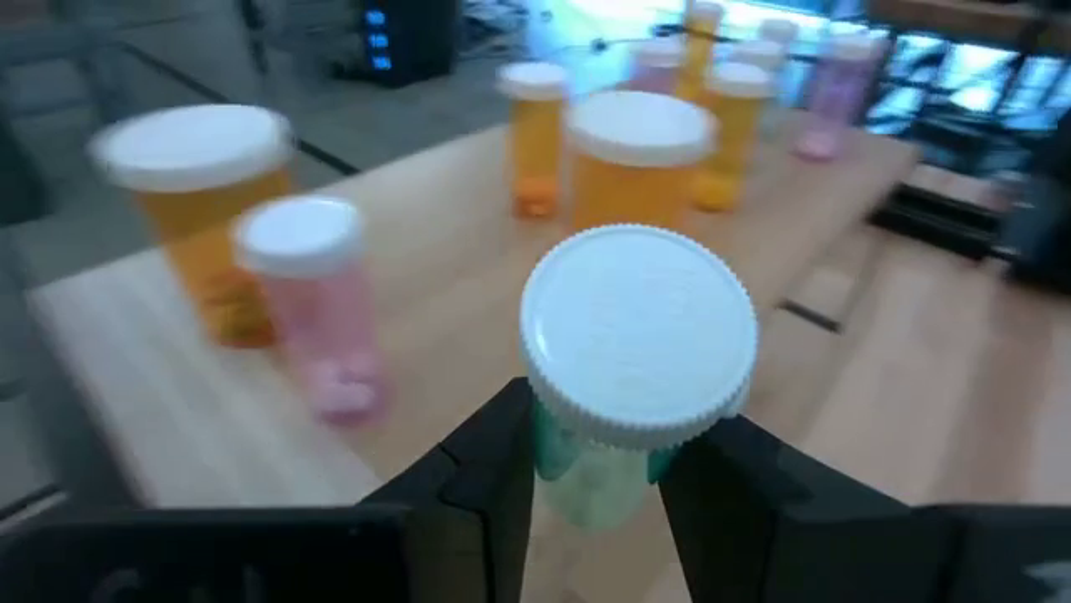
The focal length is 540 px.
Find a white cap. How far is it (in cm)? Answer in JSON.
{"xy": [638, 312], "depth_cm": 7.3}
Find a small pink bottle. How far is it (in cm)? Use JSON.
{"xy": [298, 235], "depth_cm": 12.2}
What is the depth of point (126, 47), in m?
3.473
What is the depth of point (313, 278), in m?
0.122
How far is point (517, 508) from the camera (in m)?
0.080
